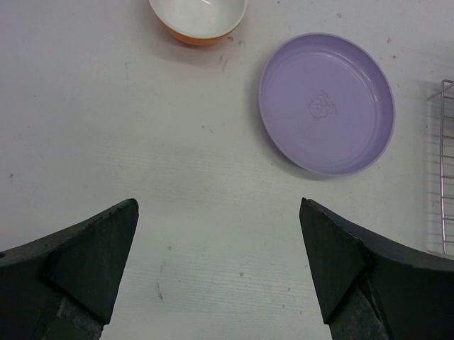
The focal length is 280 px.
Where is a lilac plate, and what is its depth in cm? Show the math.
Pixel: (327, 103)
Endpoints: (274, 52), (379, 156)
Size in the image = sqrt((379 - 274)^2 + (156 - 52)^2) = 148 px
Real size: about 19.8 cm
Depth = focal length * real size / size in the image = 280 * 19.8 / 148 = 37.5 cm
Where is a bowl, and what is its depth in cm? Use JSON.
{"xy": [199, 23], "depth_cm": 36.6}
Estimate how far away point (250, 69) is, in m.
0.378
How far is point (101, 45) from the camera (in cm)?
34.3
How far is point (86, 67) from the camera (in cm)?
33.6
